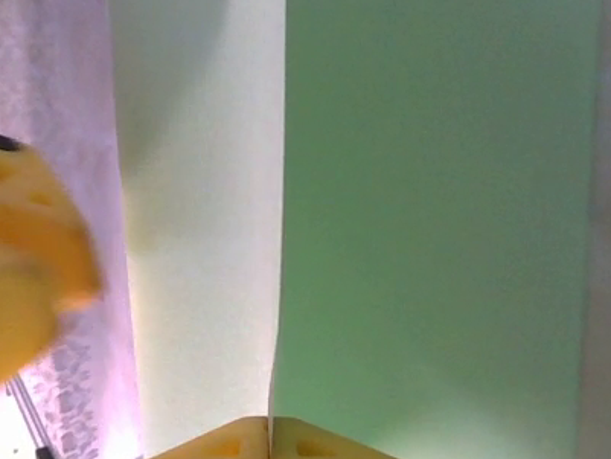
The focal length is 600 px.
sensor-to-sheet near [445, 125] distance: 0.096 meters.
sensor-to-point at [534, 43] distance: 0.082 meters.
sensor-to-point at [460, 409] distance: 0.104 meters.
sensor-to-point at [172, 72] distance: 0.180 meters.
